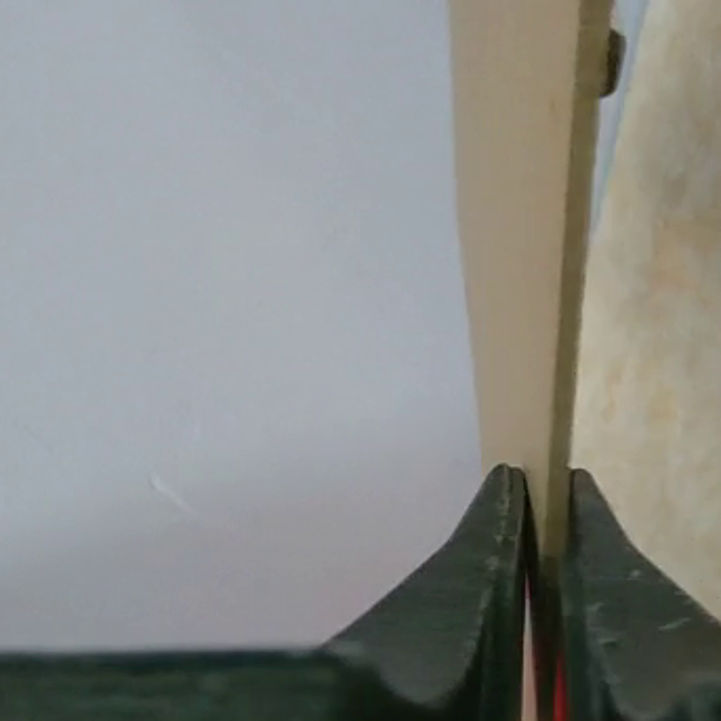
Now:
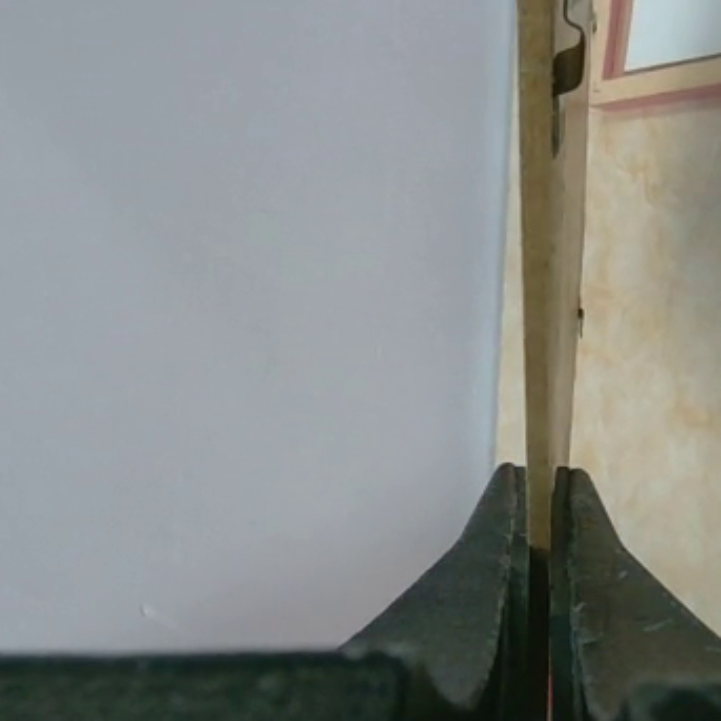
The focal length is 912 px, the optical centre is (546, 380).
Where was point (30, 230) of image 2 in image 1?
[85, 43]
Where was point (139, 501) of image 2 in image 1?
[165, 364]
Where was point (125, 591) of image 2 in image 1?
[136, 458]
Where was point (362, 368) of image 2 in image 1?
[430, 263]
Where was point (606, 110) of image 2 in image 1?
out of view
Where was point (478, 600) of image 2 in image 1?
on the gripper
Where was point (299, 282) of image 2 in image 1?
[376, 155]
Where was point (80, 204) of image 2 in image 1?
[145, 24]
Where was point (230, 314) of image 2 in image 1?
[293, 176]
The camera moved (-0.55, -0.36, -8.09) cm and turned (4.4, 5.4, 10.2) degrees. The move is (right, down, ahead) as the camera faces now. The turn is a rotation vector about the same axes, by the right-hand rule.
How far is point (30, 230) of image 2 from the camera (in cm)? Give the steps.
Same point in image 1: (85, 43)
Lens distortion: small
With the camera's turn undone = (85, 43) rotated by (-4.4, -5.4, -10.2) degrees = (-66, 200)
Disparity in x = -66 − 30 = -96 px
Pixels from centre = -66 − 546 = -612 px
Depth = (focal length × move right − pixels from centre × move ahead) / disparity = (912 × (-0.55) − (-612) × (-8.09)) / (-96) = (-501.6 − 4951.08) / (-96) = -5452.68 / (-96) = 56.8 cm
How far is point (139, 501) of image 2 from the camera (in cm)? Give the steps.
Same point in image 1: (165, 364)
Lens distortion: small
With the camera's turn undone = (165, 364) rotated by (-4.4, -5.4, -10.2) degrees = (68, 514)
Disparity in x = 68 − 139 = -71 px
Pixels from centre = 68 − 546 = -478 px
Depth = (focal length × move right − pixels from centre × move ahead) / disparity = (912 × (-0.55) − (-478) × (-8.09)) / (-71) = (-501.6 − 3867.02) / (-71) = -4368.62 / (-71) = 61.5 cm
